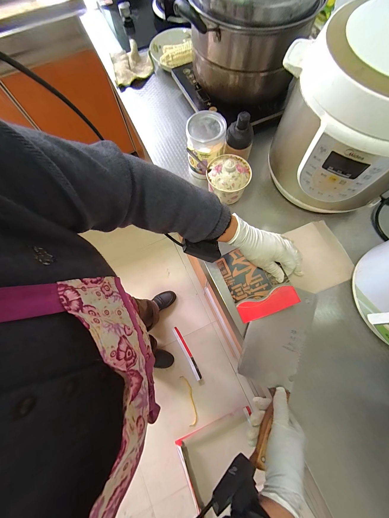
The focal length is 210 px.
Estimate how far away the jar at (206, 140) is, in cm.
50.4
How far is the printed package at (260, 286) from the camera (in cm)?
43.5
